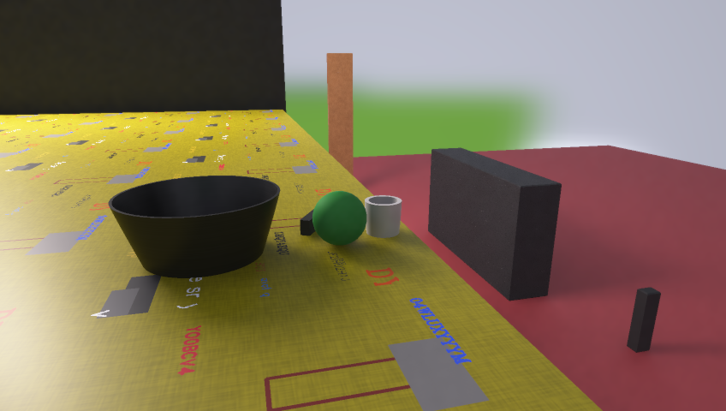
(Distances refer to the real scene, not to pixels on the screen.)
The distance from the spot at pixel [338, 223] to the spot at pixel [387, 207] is 50 mm.
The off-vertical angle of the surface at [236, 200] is 18 deg.
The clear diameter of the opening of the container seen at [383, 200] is 25 mm.
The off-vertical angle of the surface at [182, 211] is 18 deg.
